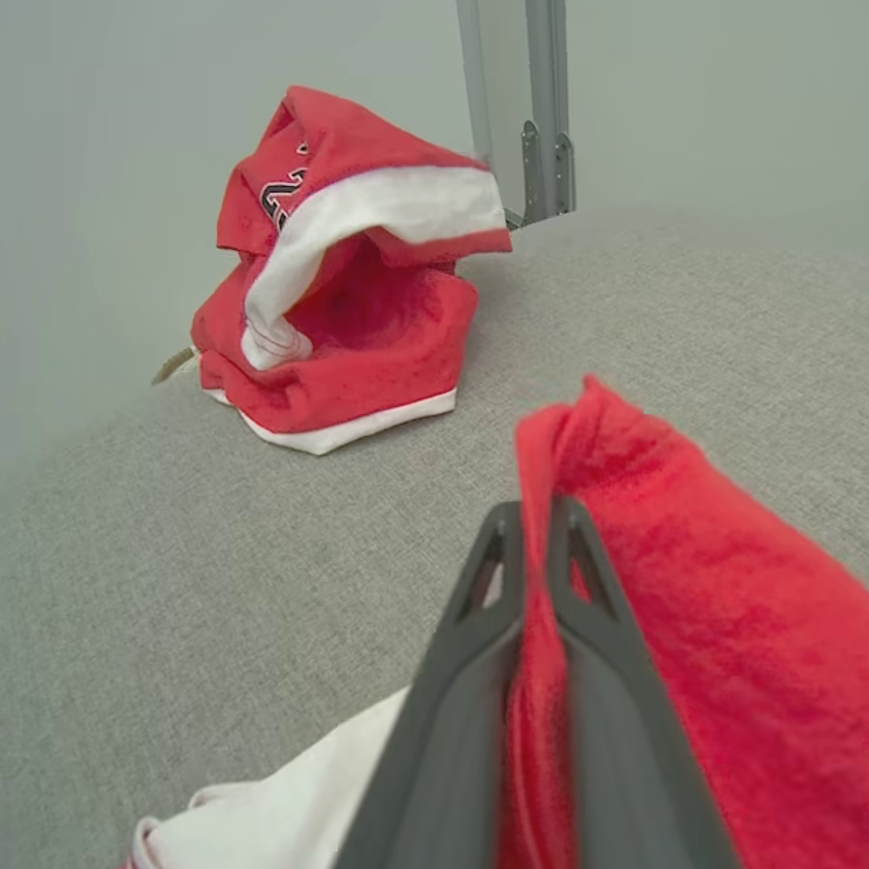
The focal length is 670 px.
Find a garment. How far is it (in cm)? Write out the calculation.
Location: (332, 323)
Opposite edges: (286, 446), (400, 130)
Apparent size = √((400 − 286)² + (446 − 130)²) = 336 px
Real size ≈ 14.6 cm
Distance from the camera = focal length × real size ÷ apparent size = 670 × 14.6 ÷ 336 = 29.1 cm
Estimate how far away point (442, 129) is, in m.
0.856
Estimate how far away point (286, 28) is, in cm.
69.8
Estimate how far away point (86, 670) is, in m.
0.232
